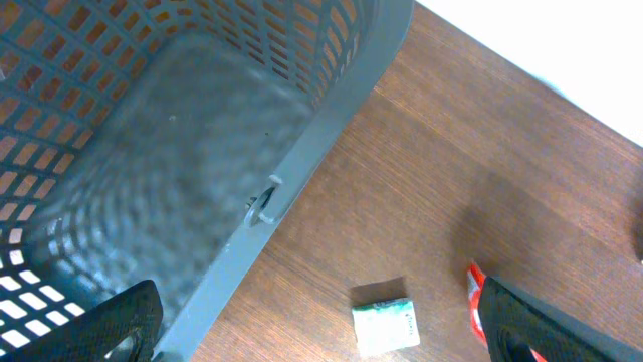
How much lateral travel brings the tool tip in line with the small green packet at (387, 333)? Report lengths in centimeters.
For the small green packet at (387, 333): 8.0cm to the right.
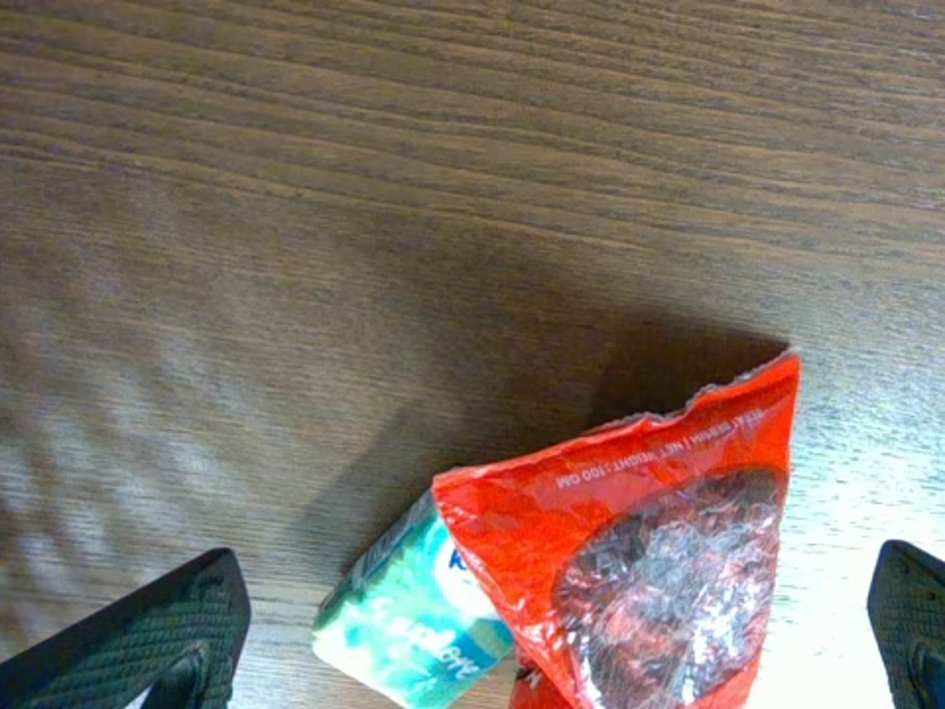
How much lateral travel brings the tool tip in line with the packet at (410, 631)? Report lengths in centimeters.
For the packet at (410, 631): 4.7cm to the left.
